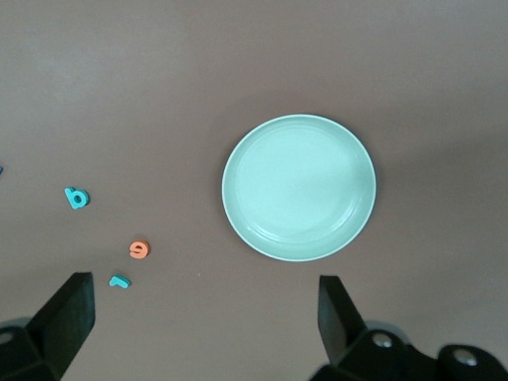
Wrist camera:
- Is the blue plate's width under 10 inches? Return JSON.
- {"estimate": true}
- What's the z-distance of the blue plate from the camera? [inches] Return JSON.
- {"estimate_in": 20.5}
